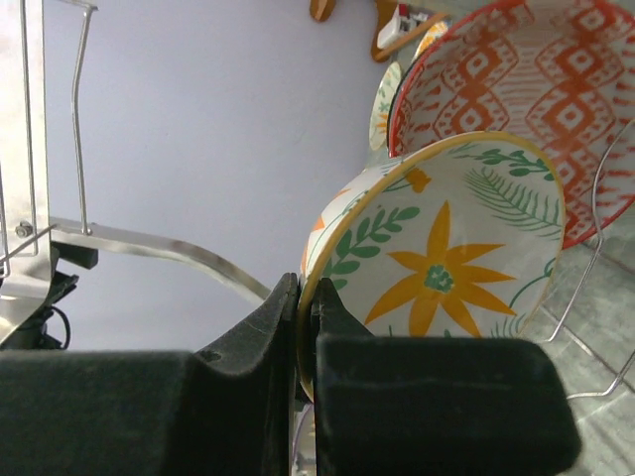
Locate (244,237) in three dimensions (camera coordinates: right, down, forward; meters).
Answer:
(-0.182, 0.005, 0.886)

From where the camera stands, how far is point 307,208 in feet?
2.892

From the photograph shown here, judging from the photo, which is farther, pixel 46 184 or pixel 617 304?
pixel 46 184

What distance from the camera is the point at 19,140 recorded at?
0.756 feet

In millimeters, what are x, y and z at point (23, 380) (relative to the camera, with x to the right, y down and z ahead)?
(-25, 12, 33)

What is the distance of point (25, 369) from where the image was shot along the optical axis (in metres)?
0.033

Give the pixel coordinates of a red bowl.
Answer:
[535,89]

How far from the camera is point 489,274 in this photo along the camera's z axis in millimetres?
179

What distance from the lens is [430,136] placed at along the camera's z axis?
209 mm

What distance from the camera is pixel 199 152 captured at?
0.817 m

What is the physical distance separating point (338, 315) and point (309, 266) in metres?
0.024

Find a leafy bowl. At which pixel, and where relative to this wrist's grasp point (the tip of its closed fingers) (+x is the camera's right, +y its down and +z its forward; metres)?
[437,258], offset (0.054, -0.006, 0.028)

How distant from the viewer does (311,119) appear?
821 mm

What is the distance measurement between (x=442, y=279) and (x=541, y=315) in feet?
0.448

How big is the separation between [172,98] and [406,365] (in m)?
0.857

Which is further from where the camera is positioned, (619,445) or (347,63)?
(347,63)

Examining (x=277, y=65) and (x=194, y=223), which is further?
(x=194, y=223)

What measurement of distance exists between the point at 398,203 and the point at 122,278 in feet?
2.842

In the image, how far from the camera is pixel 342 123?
83.1 centimetres
